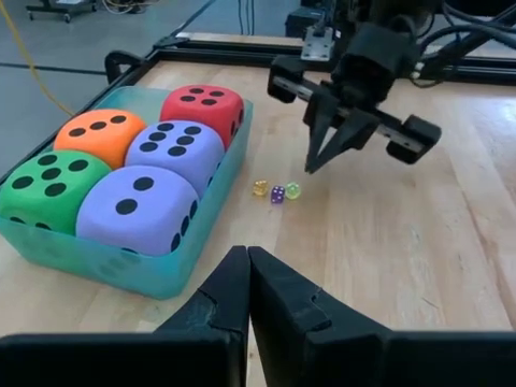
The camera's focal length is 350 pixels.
Between the translucent green tray near 153,275 and the red die near 205,103, the lens is nearest to the translucent green tray.
The purple dice near 139,208 is approximately 8.2 cm in width.
